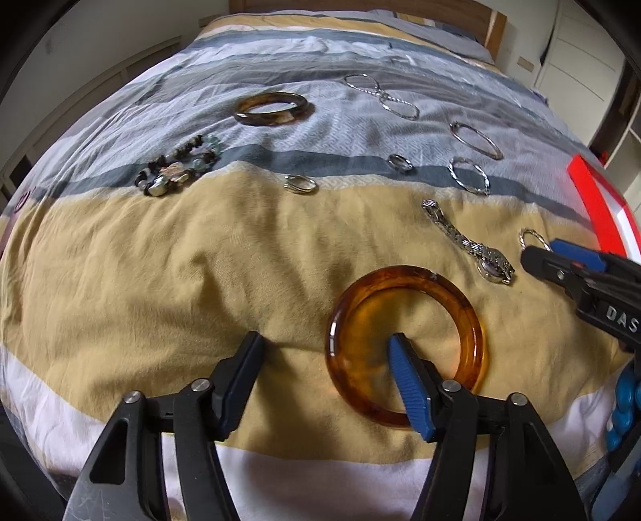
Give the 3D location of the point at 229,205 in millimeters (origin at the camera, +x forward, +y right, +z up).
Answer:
(134, -57, 40)

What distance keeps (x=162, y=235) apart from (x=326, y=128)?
0.154 m

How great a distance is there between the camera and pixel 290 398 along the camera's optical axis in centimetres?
9.3

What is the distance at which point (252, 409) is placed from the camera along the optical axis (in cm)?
9.2

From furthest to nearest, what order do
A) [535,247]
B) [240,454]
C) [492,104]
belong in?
[492,104], [535,247], [240,454]

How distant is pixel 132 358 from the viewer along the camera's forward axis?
3.58 inches

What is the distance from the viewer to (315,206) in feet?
0.461

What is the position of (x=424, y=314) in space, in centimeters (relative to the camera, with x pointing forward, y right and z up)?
(10.9, 4.6, -1.9)

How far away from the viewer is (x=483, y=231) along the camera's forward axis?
5.61 inches

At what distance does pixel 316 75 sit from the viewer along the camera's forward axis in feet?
0.880

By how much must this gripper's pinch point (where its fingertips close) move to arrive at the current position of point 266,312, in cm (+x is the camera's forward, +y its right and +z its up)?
(-2.4, -2.6, 1.7)

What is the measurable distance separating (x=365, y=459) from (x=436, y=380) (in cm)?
4.5

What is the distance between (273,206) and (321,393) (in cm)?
10.2

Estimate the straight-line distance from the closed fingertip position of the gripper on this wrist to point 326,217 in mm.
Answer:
66

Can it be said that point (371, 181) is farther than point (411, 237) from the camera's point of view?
Yes

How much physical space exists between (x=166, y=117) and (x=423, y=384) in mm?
337

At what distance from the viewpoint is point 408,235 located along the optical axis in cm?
13.2

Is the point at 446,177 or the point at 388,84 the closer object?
the point at 446,177

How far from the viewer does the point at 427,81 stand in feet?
1.029

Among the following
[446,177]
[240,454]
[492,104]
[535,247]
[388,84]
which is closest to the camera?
[240,454]

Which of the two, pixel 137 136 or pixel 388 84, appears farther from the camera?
pixel 388 84

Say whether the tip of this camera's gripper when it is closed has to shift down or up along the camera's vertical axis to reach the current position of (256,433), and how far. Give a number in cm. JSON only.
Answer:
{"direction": "down", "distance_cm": 3.4}

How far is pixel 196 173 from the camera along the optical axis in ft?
0.506

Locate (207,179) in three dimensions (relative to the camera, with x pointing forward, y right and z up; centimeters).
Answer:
(14.7, -8.1, 6.4)

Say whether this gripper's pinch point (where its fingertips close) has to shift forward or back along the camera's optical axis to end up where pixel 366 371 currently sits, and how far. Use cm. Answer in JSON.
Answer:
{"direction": "back", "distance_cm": 3.3}

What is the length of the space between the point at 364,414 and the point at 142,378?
10.6cm

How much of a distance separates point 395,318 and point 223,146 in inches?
6.98
